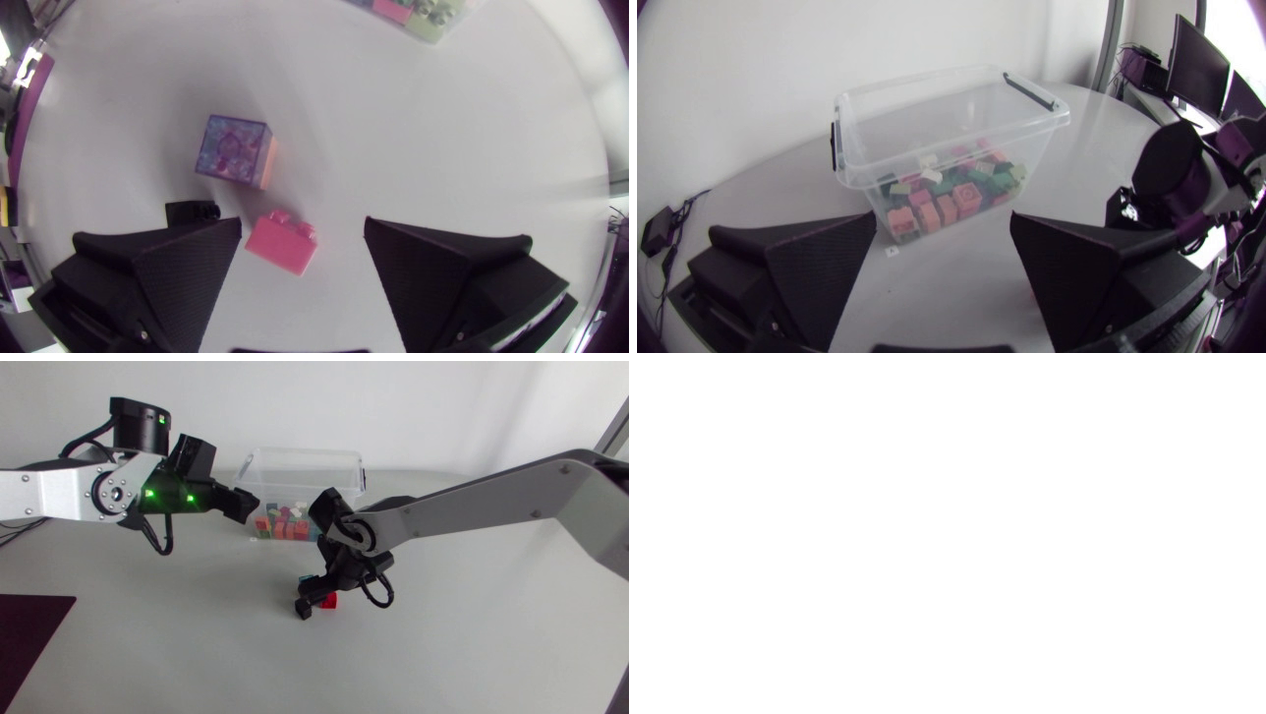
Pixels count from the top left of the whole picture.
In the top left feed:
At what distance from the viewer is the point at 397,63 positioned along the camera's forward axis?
150mm

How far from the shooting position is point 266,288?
128 millimetres

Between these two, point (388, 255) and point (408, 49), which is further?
point (408, 49)

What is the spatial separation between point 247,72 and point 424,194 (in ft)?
0.499

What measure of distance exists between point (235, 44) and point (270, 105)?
67mm

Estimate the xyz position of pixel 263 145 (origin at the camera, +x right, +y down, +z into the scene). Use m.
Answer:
(-0.021, -0.010, 0.109)

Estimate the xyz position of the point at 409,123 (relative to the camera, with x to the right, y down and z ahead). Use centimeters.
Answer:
(7.2, -2.9, 14.3)

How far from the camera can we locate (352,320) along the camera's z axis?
0.403 ft

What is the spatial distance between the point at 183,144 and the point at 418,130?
0.550ft

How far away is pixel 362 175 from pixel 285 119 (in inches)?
2.39

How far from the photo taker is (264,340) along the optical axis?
0.121 m

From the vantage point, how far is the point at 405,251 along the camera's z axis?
0.069 metres

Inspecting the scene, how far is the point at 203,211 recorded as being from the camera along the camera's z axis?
113 mm

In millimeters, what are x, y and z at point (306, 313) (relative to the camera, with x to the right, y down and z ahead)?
(0, 98, 125)

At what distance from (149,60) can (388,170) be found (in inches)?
8.92

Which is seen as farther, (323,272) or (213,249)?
(323,272)

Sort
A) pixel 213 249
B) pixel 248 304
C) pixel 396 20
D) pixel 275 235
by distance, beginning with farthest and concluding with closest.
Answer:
pixel 396 20 → pixel 248 304 → pixel 275 235 → pixel 213 249

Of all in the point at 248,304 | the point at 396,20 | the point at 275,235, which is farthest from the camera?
the point at 396,20

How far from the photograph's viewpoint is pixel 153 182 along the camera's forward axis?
0.458 feet

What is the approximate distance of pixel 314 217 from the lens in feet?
0.441

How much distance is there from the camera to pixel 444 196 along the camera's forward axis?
0.441 ft

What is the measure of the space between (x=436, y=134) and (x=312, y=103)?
92mm

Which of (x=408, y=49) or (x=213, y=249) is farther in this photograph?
(x=408, y=49)
